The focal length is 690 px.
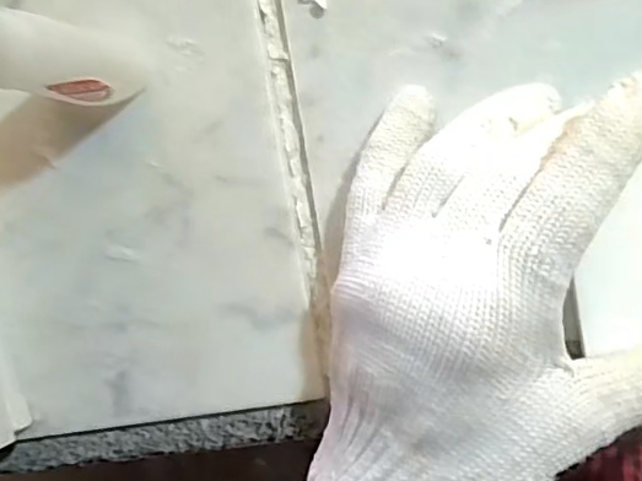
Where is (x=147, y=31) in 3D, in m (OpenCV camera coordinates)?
(-0.066, -0.080, 0.264)

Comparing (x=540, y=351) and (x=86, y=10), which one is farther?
(x=86, y=10)

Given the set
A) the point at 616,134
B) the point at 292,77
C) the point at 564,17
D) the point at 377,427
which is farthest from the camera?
the point at 292,77

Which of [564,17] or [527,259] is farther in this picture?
[564,17]

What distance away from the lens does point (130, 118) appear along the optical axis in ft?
0.892

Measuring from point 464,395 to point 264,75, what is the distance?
0.460 feet

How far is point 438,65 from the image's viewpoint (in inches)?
9.64

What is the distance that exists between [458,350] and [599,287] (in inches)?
2.80

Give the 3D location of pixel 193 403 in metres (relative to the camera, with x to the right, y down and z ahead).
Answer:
(-0.049, 0.062, 0.269)

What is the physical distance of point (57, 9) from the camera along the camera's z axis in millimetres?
272

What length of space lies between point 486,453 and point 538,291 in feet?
0.170

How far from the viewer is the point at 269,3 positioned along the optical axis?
26.4 cm

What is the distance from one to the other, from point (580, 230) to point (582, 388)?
5.3cm

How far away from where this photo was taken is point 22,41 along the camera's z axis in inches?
8.63

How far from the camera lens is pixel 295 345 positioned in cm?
26.0

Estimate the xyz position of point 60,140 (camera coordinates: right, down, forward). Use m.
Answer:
(-0.103, -0.040, 0.278)

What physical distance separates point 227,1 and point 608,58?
141 millimetres

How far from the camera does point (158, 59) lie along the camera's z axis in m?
0.267

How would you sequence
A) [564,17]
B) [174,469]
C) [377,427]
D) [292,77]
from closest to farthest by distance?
[377,427]
[564,17]
[292,77]
[174,469]

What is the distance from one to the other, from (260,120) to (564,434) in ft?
0.498

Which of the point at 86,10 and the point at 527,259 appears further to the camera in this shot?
the point at 86,10

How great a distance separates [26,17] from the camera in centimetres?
22.0

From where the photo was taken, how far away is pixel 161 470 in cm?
124.7
